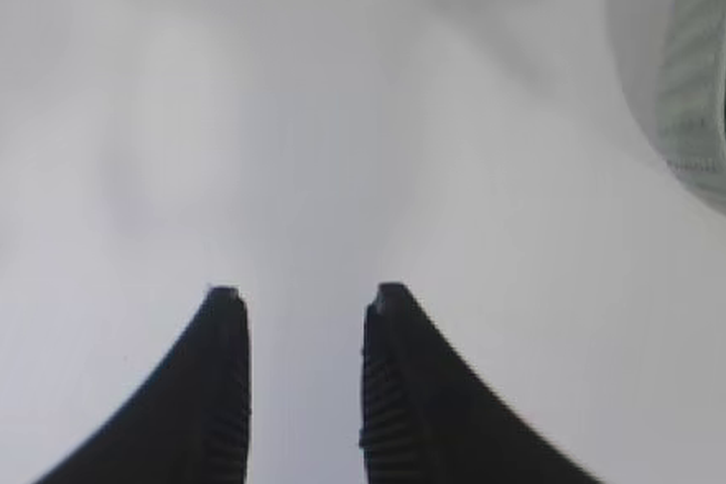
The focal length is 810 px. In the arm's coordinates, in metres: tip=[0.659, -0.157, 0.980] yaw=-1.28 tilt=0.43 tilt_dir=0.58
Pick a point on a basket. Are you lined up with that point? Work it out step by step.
Basket: at (702, 56)
Going straight down, the gripper lands at: (356, 198)
Error right in the image ≈ 0.099 m
Error up in the image ≈ 0.047 m
Image right, in the arm's axes = (cos(yaw), sin(yaw)) = (cos(-1.28), sin(-1.28)) = (0.287, -0.958)
Image up, in the arm's axes = (-sin(yaw), cos(yaw)) = (0.958, 0.287)
Move = error right × image right + error up × image up = 0.099 × (0.287, -0.958) + 0.047 × (0.958, 0.287) = (0.073, -0.081) m
Target = tip + move = (0.659, -0.157) + (0.073, -0.081) = (0.732, -0.238) m
Length of the move = √(0.073² + (-0.081)²) = 0.109 m
Lined up (within 0.02 m)? 0.109 ≥ 0.02, so no
